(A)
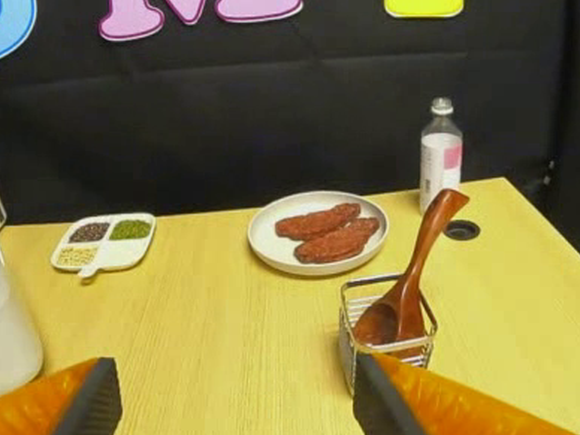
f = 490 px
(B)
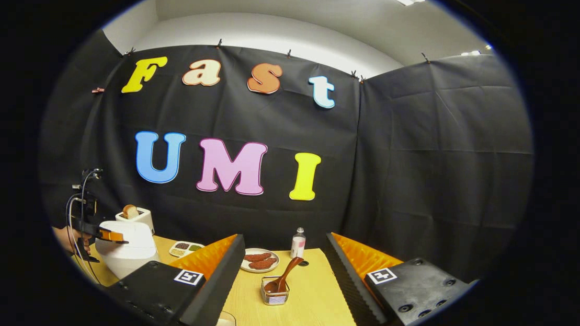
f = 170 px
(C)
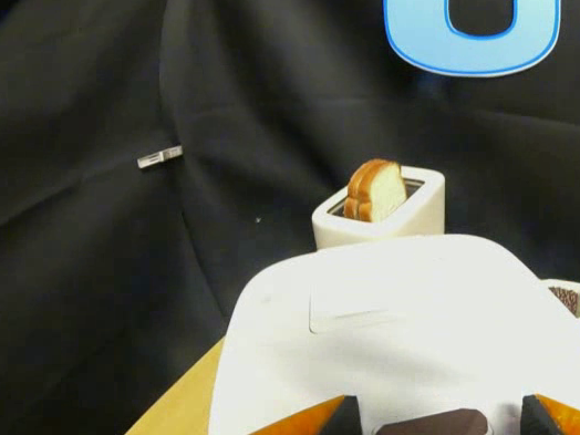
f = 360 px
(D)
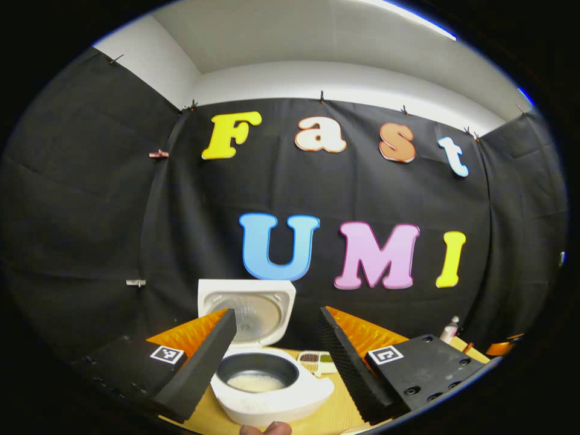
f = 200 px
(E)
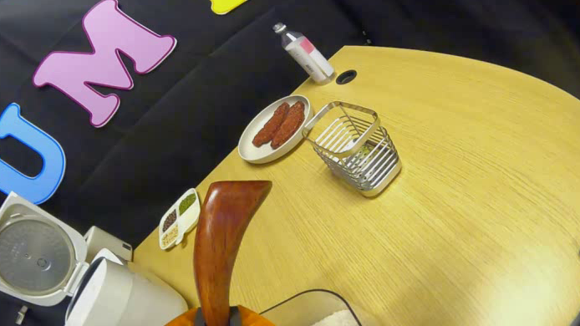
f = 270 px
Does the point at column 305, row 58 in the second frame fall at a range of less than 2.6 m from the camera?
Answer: Yes
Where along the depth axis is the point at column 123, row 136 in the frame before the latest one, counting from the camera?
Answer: About 0.557 m.
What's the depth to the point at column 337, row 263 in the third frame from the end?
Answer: Approximately 0.281 m.
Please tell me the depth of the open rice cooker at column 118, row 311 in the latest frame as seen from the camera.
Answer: About 0.237 m from the camera.
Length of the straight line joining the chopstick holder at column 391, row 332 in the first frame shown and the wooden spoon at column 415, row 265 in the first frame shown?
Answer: About 0.070 m apart.
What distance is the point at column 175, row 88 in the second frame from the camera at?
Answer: It's about 0.684 m away.
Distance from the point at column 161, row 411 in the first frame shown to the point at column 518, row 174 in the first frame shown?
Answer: Close to 0.879 m.
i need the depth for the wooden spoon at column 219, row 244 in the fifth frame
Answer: 0.098 m from the camera.
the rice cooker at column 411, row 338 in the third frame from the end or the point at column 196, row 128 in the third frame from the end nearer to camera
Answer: The rice cooker at column 411, row 338 in the third frame from the end sits closer.
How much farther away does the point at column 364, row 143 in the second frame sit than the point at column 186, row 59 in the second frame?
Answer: Around 0.377 m, I think.
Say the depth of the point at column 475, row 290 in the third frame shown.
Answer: Depth: 0.210 m.
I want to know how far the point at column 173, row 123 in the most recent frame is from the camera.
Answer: Roughly 0.705 m from the viewpoint.
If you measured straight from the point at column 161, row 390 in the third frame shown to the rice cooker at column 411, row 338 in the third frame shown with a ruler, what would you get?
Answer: My estimate is 0.913 m.
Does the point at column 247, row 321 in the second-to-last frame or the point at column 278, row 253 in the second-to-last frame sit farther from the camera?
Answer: I think the point at column 278, row 253 in the second-to-last frame.
